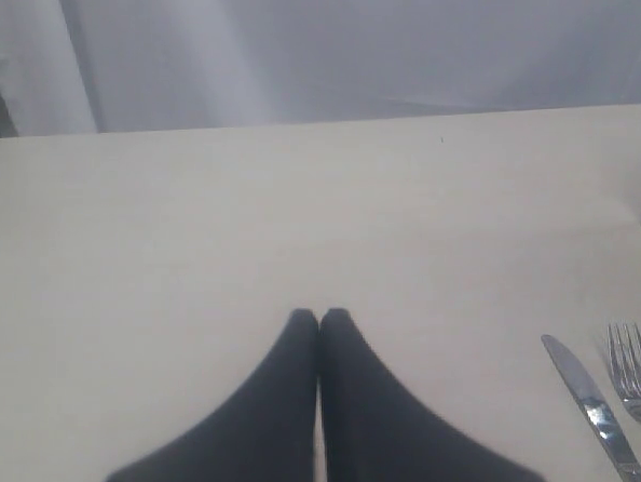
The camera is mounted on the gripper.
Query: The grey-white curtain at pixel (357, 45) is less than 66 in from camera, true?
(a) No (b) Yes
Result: b
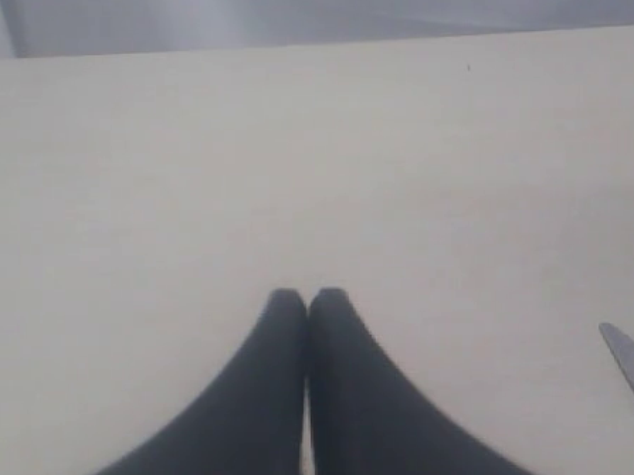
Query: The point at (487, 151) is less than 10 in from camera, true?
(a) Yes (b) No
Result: b
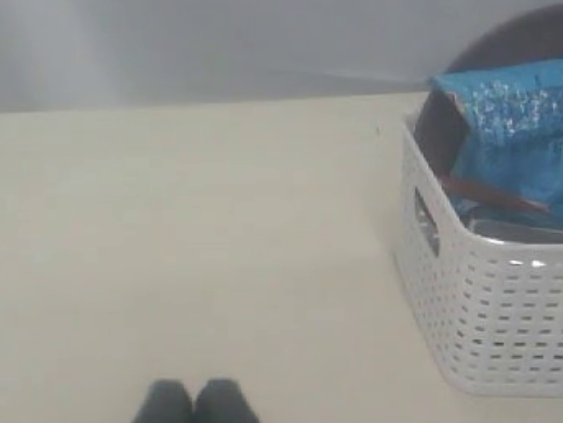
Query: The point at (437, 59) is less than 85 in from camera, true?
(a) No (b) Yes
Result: b
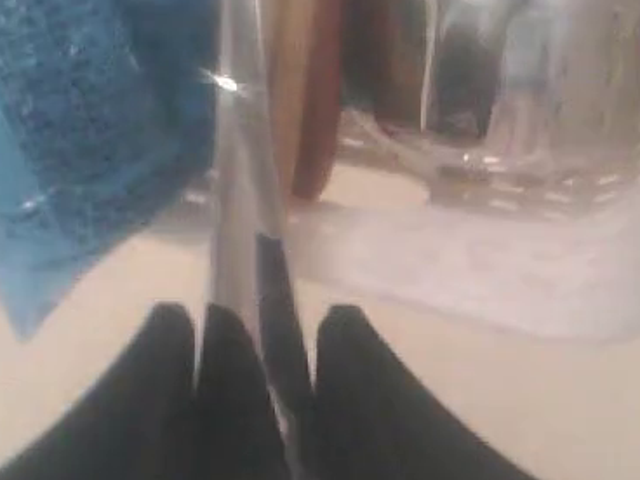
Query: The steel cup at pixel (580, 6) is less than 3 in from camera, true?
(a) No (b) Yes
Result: a
